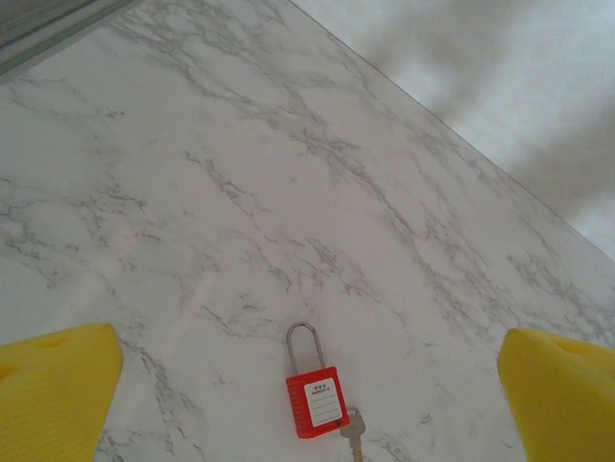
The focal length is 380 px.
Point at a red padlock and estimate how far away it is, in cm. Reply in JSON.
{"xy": [314, 392], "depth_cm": 29.1}
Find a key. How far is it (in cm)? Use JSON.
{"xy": [353, 430], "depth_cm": 31.1}
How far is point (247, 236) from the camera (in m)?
0.345
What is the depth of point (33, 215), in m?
0.271
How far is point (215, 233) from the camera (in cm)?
33.2
